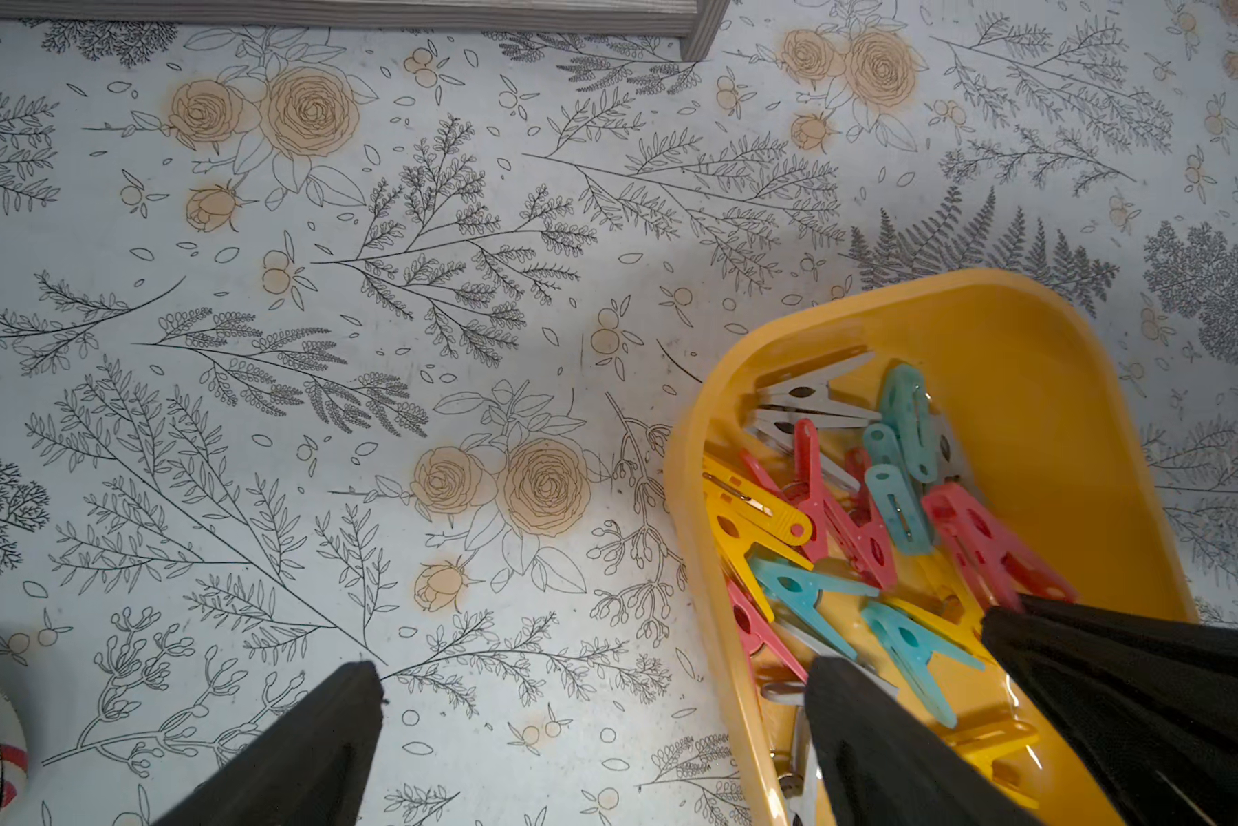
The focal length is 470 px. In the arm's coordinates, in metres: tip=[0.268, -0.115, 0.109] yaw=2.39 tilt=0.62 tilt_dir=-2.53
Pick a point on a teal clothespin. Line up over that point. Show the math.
Teal clothespin: at (910, 643)
Where the gripper would land: (552, 578)
Error right in the image ≈ 0.149 m
Error up in the image ≈ -0.026 m
Image right, in the arm's axes = (cos(yaw), sin(yaw)) = (cos(2.39), sin(2.39)) = (-0.731, 0.683)
Image up, in the arm's axes = (-sin(yaw), cos(yaw)) = (-0.683, -0.731)
Move = error right × image right + error up × image up = 0.149 × (-0.731, 0.683) + (-0.026) × (-0.683, -0.731) = (-0.091, 0.121) m
Target = tip + move = (0.268, -0.115) + (-0.091, 0.121) = (0.177, 0.006) m
Length of the move = √((-0.091)² + 0.121²) = 0.151 m
Lined up already (within 0.02 m)? 0.151 ≥ 0.02, so no
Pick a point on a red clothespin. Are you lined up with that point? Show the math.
Red clothespin: at (992, 557)
Where the gripper would land: (552, 578)
Error right in the image ≈ 0.167 m
Error up in the image ≈ 0.009 m
Image right, in the arm's axes = (cos(yaw), sin(yaw)) = (cos(2.39), sin(2.39)) = (-0.731, 0.683)
Image up, in the arm's axes = (-sin(yaw), cos(yaw)) = (-0.683, -0.731)
Move = error right × image right + error up × image up = 0.167 × (-0.731, 0.683) + 0.009 × (-0.683, -0.731) = (-0.128, 0.107) m
Target = tip + move = (0.268, -0.115) + (-0.128, 0.107) = (0.140, -0.008) m
Length of the move = √((-0.128)² + 0.107²) = 0.167 m
Lined up (within 0.02 m)? 0.167 ≥ 0.02, so no
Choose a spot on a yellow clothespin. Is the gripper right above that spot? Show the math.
Yellow clothespin: at (983, 744)
Where the gripper would land: (552, 578)
Error right in the image ≈ 0.187 m
Error up in the image ≈ -0.070 m
Image right, in the arm's axes = (cos(yaw), sin(yaw)) = (cos(2.39), sin(2.39)) = (-0.731, 0.683)
Image up, in the arm's axes = (-sin(yaw), cos(yaw)) = (-0.683, -0.731)
Move = error right × image right + error up × image up = 0.187 × (-0.731, 0.683) + (-0.070) × (-0.683, -0.731) = (-0.089, 0.179) m
Target = tip + move = (0.268, -0.115) + (-0.089, 0.179) = (0.179, 0.064) m
Length of the move = √((-0.089)² + 0.179²) = 0.200 m
Lined up (within 0.02 m)? 0.200 ≥ 0.02, so no
